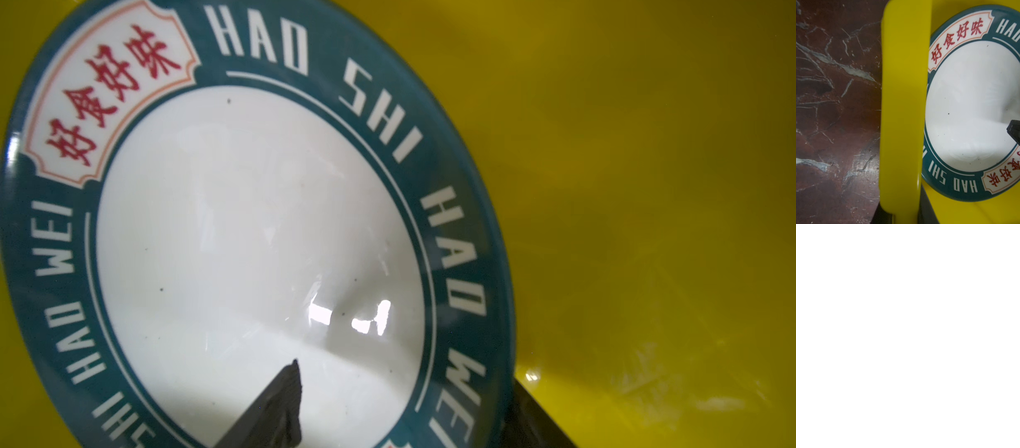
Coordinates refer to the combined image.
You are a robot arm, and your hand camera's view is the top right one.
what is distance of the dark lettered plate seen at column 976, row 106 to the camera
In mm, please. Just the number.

162

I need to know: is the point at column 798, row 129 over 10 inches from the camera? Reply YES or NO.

NO

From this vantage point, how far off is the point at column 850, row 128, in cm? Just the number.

14.6

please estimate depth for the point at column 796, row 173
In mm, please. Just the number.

137

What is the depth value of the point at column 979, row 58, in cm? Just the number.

15.1

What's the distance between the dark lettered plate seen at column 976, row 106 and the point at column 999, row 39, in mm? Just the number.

74

